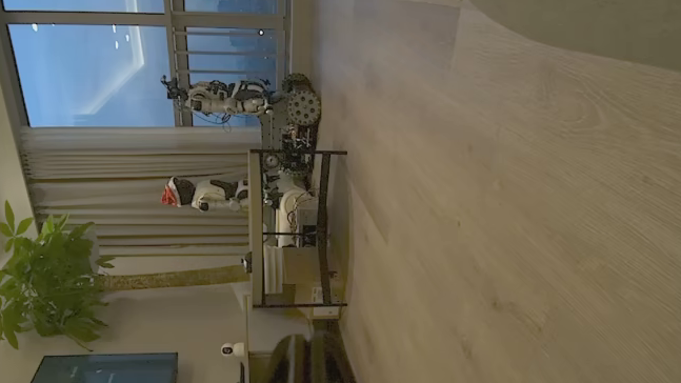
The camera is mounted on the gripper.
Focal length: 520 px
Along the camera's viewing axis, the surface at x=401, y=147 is 5.5 feet out.
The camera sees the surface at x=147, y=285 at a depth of 10.5 feet.
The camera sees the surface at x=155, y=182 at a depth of 12.7 feet.
